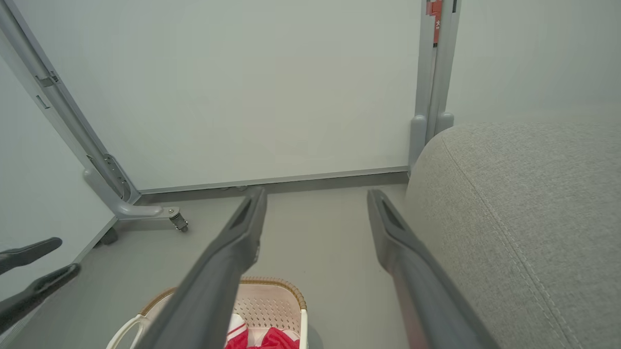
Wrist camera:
### depth from camera for pixel (555,190)
Give it in mm. Leave out the unit.
236

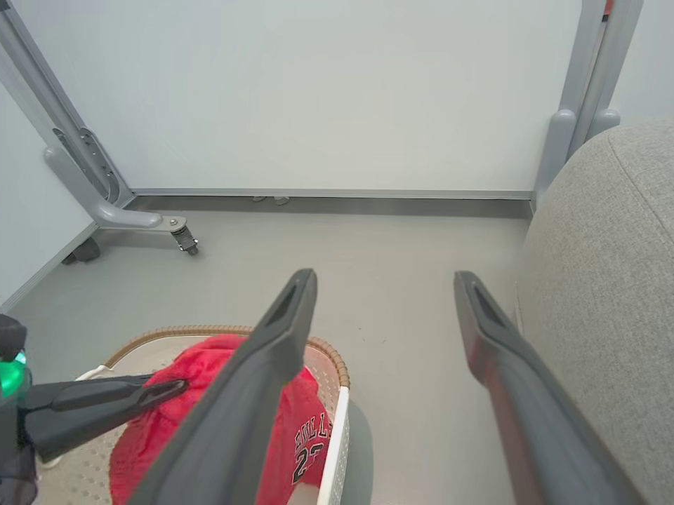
### depth from camera for pixel (394,292)
Give it in mm. Leave out the unit.
608

